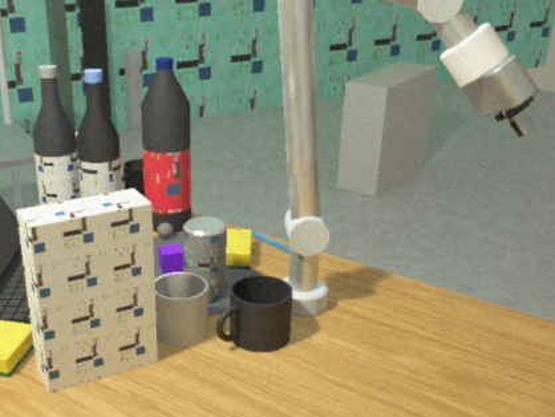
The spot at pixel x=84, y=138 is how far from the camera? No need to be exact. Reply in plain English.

The camera is 1273mm from the spot at pixel x=84, y=138.

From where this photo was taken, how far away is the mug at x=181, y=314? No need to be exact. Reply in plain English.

Looks like 1010mm.

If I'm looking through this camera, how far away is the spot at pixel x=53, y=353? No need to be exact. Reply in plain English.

Close to 902mm.

